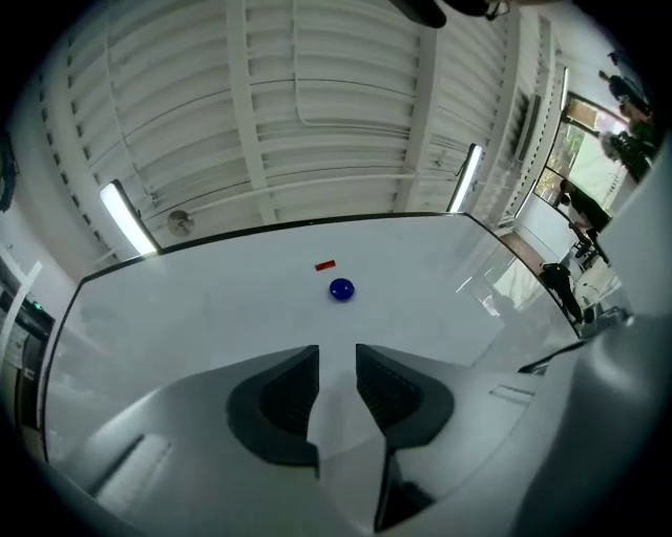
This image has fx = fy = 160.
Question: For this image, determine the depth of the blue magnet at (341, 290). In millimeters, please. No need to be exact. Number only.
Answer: 173

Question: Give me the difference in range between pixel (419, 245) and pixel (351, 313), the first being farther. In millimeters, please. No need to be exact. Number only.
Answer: 95

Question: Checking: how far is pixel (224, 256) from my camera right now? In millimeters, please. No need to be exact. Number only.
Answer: 200

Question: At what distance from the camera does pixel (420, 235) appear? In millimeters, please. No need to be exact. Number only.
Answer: 281

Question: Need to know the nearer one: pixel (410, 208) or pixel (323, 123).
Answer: pixel (323, 123)

